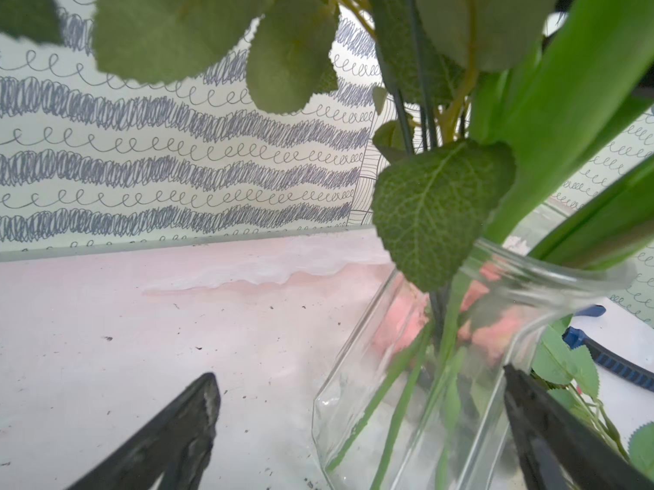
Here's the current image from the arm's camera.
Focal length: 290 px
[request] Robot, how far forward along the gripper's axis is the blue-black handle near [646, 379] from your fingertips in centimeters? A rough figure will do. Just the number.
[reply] 14
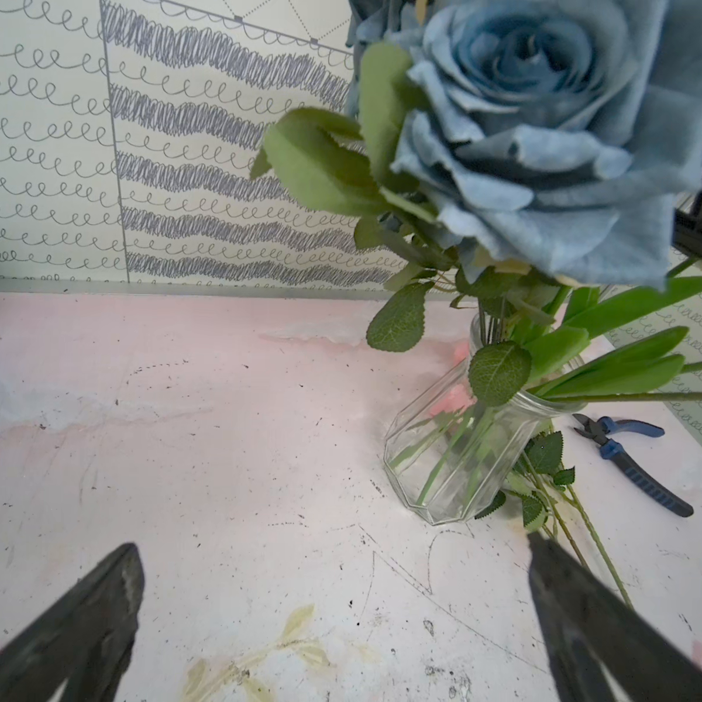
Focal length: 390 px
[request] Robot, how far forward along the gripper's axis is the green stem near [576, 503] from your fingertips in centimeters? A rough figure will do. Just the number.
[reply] 24
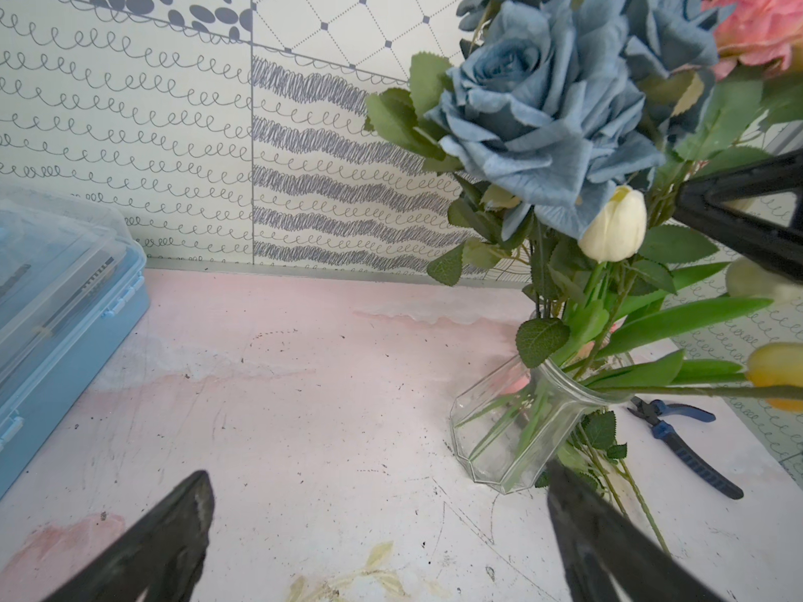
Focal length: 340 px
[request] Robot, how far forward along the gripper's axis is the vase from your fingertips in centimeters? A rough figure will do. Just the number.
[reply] 18
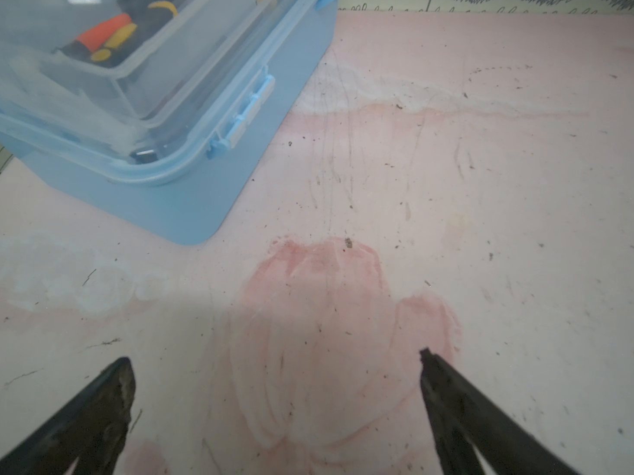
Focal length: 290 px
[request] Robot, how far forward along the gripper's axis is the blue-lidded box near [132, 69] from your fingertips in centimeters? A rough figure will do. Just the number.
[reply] 5
